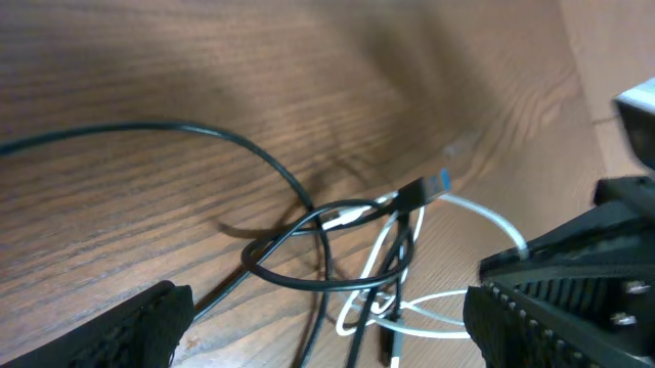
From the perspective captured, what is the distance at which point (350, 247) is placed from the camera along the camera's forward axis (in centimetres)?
24.0

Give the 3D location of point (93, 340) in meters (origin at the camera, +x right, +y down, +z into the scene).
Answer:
(-0.046, 0.030, 0.064)

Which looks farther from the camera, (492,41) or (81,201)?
(492,41)

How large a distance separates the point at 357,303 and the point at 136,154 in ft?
0.555

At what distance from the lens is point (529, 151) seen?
1.513ft

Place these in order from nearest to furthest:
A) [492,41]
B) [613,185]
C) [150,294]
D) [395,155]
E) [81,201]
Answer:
[150,294]
[81,201]
[613,185]
[395,155]
[492,41]

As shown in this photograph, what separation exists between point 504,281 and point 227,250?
5.88 inches

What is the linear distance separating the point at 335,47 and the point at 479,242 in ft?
0.801

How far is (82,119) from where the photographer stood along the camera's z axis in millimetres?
153

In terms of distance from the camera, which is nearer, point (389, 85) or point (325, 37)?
point (325, 37)

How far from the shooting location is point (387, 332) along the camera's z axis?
25.1cm

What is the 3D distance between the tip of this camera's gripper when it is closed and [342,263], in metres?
0.141

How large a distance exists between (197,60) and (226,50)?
21 mm

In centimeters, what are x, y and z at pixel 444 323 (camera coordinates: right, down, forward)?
(10.2, 12.4, 29.5)

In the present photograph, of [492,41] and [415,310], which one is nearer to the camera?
[415,310]

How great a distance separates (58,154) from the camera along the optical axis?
0.477ft

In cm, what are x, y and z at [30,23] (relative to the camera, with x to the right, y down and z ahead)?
(-13.3, -7.2, 14.6)

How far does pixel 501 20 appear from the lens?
0.469 metres

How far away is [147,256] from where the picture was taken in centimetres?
16.1

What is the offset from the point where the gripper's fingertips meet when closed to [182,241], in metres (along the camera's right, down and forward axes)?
(-0.075, -0.004, 0.077)

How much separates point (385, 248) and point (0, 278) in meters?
0.217

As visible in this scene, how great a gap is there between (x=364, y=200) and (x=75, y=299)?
15.7 cm

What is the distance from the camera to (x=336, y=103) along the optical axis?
9.91 inches

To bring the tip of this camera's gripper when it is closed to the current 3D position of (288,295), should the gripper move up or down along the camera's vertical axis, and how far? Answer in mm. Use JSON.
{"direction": "down", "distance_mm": 35}

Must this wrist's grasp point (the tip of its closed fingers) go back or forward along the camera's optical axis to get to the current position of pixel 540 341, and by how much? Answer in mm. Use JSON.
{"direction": "back", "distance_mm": 25}

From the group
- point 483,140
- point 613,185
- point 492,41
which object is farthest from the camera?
point 492,41

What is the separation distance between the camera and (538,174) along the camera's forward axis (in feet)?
1.543
